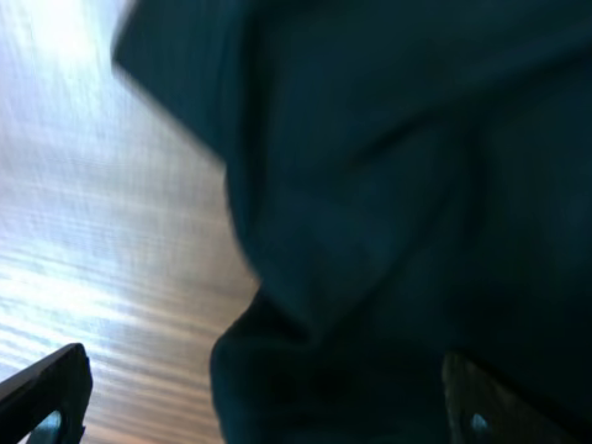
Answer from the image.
Prompt: Distance of the surface at (160,338) from the lens (inches)? Round it. Answer in JSON.
Response: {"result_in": 8}

Prompt: Checking: how far is the surface at (427,48) from the surface at (415,236) (inches)? Round it. Answer in JSON.
Response: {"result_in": 3}

Prompt: Give me the depth of the surface at (163,213). (Unit: inches) Round it. Answer in JSON.
Response: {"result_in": 7}

Prompt: what is distance of the surface at (16,317) to the camera
(Unit: inches) Round it. Answer in JSON.
Response: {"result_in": 7}

Prompt: Looking at this photo, what's the depth of the surface at (5,333) (inches)? Round it. Answer in JSON.
Response: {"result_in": 7}

